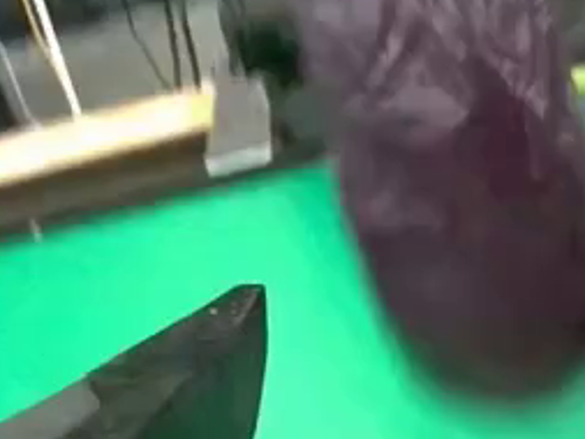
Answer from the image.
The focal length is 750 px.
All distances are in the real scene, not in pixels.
Q1. What's the spatial distance between the spot at (565, 430) and the spot at (10, 213)?
A1. 44.9 centimetres

Q2. What is the Euclidean distance between the spot at (70, 283) and the spot at (232, 118)?
A2. 17.7 centimetres

Q3. How much greater is the camera distance to the spot at (137, 294) than to the spot at (565, 430)?
A3. 16.5 centimetres

Q4. Estimate the true distance between the spot at (255, 262) and the spot at (186, 121).
A4. 19.4 centimetres

Q5. Say which is nearer to the lens: the spot at (232, 118) or the spot at (255, 262).
A5. the spot at (255, 262)

Q6. Which is nearer in depth, the spot at (186, 121) or the spot at (70, 283)?
A6. the spot at (70, 283)

